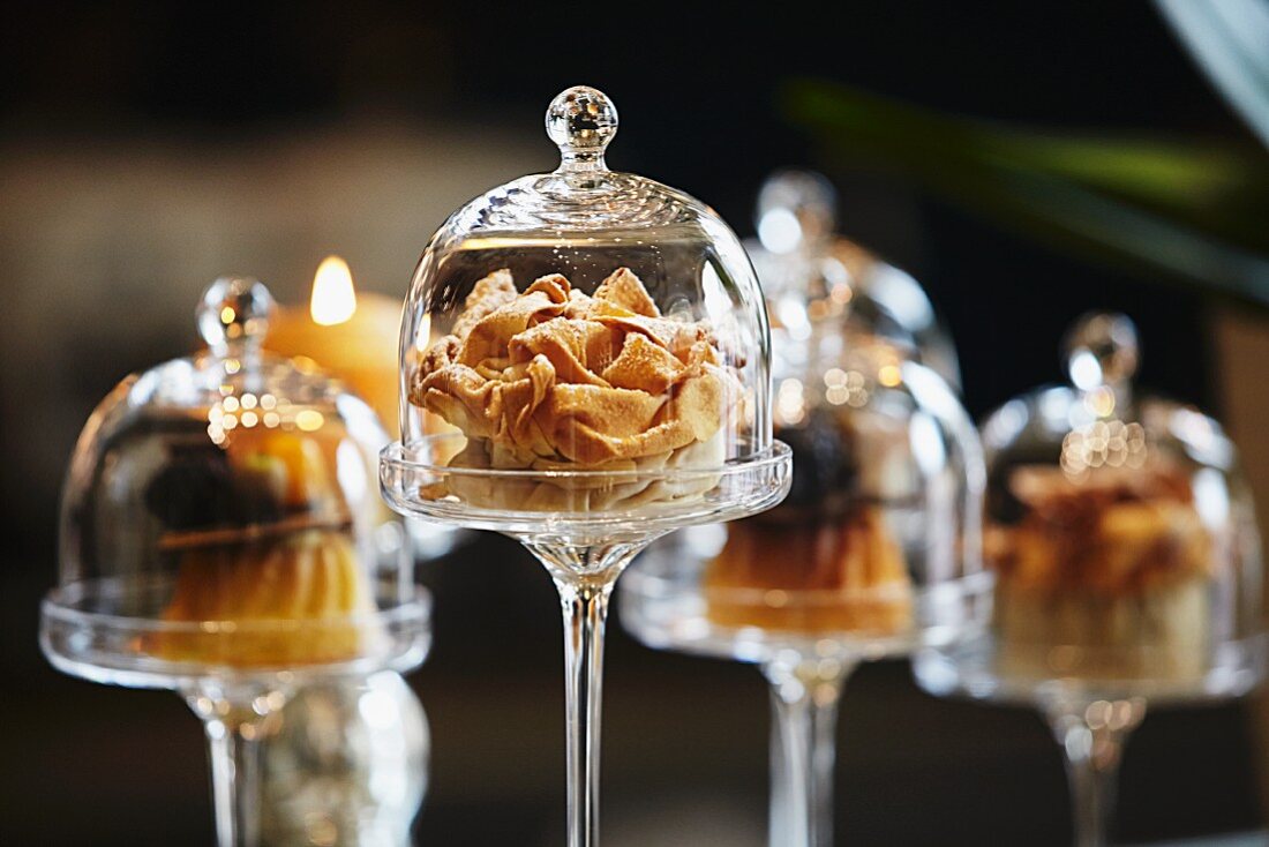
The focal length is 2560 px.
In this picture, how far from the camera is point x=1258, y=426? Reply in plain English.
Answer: Point x=1258, y=426 sits about 131.7 cm away.
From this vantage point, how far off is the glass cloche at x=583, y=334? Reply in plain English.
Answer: Estimated at 65.2 cm.
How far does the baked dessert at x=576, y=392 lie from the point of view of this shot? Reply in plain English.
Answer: 64.3 cm, roughly.
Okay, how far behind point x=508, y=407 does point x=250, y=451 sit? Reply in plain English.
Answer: Approximately 11.5 cm.
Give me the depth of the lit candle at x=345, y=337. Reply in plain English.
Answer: Roughly 92.4 cm from the viewpoint.
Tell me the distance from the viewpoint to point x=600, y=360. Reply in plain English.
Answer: 65.3 cm, roughly.
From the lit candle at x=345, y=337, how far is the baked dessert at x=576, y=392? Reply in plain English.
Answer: I get 29.5 cm.
